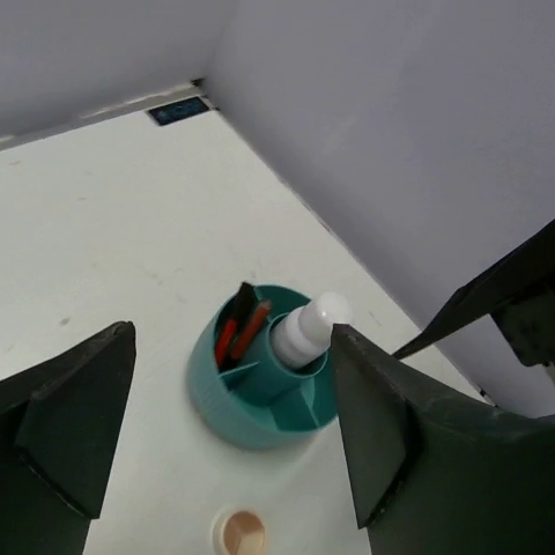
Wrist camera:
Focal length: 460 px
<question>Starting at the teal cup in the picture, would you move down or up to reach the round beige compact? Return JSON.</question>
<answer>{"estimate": "down"}</answer>
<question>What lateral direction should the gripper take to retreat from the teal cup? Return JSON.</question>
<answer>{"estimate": "left"}</answer>
